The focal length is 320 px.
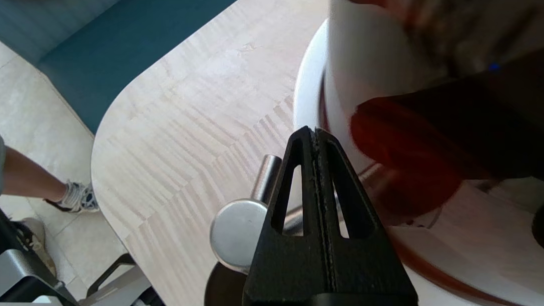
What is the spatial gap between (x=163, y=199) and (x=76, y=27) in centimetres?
84.3

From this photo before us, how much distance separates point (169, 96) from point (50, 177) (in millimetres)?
880

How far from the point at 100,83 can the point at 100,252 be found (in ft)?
2.036

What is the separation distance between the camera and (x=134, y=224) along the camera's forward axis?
398 millimetres

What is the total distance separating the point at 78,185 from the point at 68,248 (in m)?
0.227

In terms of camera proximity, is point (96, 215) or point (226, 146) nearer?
point (226, 146)

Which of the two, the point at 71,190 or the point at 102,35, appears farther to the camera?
the point at 71,190

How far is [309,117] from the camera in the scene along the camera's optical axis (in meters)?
0.151

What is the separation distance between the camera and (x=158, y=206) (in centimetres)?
40.2

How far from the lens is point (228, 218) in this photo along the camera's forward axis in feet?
0.368

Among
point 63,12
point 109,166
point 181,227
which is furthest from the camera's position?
point 63,12

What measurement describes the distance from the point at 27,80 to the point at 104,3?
77.4 centimetres

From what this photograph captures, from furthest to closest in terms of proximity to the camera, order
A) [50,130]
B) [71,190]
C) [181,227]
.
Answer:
[50,130]
[71,190]
[181,227]

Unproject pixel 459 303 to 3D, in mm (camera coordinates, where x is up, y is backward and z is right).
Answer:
(-56, -115, 69)

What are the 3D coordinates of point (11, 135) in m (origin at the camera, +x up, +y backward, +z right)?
(0.072, -1.361, -1.081)

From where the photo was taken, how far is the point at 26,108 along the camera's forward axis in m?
1.402

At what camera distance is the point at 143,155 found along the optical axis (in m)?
0.430

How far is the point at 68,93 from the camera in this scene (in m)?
0.881

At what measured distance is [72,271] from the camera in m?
1.137

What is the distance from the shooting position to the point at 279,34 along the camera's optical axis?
469mm

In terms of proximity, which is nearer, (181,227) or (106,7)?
(181,227)

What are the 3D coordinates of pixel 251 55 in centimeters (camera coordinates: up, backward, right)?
(14.0, -46.2, -3.0)

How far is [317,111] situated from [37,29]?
106.5cm
